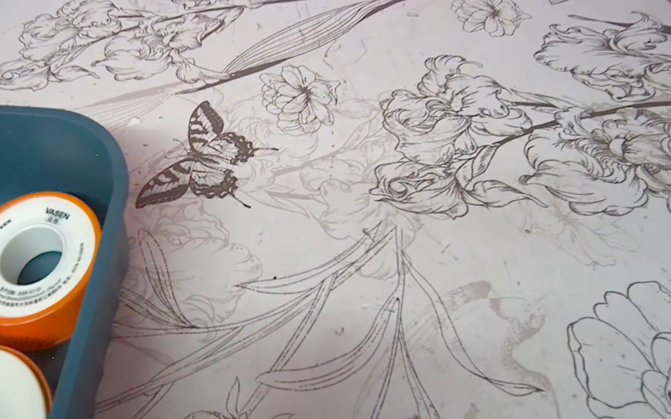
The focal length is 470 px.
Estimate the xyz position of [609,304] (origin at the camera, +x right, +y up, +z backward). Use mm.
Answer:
(126, -42, -271)

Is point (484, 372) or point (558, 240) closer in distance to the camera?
point (484, 372)

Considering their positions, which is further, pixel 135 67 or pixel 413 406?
pixel 135 67

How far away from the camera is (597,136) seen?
0.339 metres

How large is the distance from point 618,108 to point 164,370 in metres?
0.321

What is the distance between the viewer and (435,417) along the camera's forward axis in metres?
0.224

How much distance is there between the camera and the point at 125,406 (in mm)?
200

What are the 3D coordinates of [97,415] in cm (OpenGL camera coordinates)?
(-10.5, -8.6, -19.5)

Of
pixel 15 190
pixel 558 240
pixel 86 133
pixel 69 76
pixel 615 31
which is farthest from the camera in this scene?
pixel 615 31

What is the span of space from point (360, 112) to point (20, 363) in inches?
9.50

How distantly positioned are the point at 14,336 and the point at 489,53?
1.156ft

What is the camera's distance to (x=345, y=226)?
0.273 meters

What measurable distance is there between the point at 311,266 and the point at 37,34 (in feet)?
0.939

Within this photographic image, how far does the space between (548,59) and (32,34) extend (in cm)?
39.3

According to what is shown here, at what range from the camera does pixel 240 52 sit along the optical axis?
0.349m

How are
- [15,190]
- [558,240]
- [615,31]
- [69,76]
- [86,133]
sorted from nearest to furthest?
[86,133] < [15,190] < [558,240] < [69,76] < [615,31]

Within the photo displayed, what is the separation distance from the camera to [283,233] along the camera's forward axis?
265mm

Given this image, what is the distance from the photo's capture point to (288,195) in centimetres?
27.9

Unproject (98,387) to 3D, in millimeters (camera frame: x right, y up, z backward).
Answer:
(-108, -76, -201)

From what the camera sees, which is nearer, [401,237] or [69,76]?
[401,237]

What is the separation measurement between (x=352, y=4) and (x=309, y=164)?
0.170 metres

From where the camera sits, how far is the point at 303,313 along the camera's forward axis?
0.786 ft

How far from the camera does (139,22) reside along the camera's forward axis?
0.357 metres
